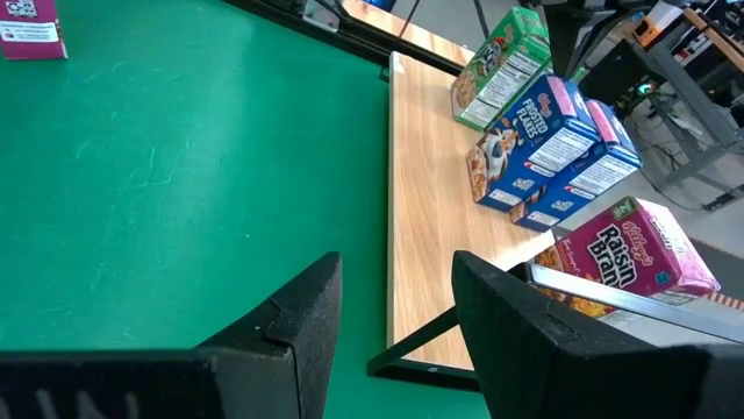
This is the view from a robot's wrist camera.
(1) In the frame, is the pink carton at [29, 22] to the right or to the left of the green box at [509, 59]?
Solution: Left.
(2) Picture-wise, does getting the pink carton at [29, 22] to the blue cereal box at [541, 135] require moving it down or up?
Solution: Down.
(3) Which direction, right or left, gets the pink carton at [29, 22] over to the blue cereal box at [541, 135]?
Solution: Right.
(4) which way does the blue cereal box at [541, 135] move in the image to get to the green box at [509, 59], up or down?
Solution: Up.
